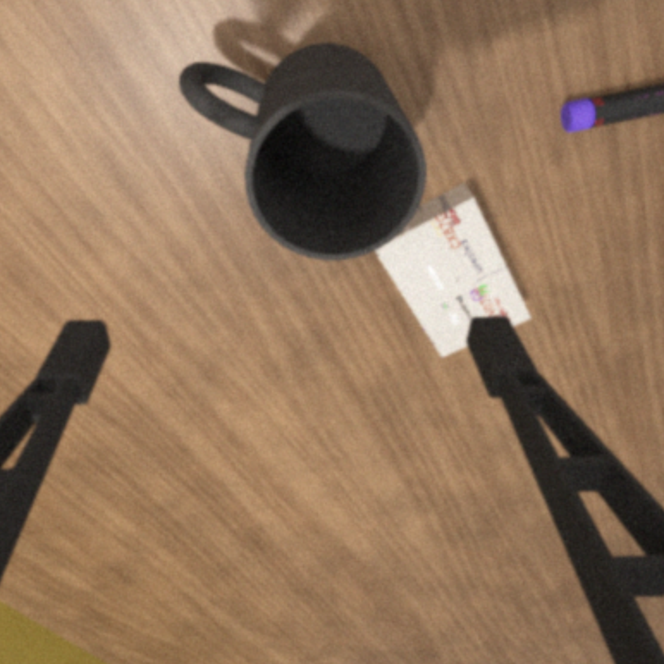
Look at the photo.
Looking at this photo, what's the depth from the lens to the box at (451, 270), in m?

0.324 m

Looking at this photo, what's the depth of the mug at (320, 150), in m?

0.289 m

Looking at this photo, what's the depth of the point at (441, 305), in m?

0.341 m

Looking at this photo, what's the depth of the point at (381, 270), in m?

0.348 m

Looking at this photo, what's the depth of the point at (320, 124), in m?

0.280 m

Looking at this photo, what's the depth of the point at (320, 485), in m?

0.491 m

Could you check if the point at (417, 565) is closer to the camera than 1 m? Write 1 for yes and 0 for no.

1

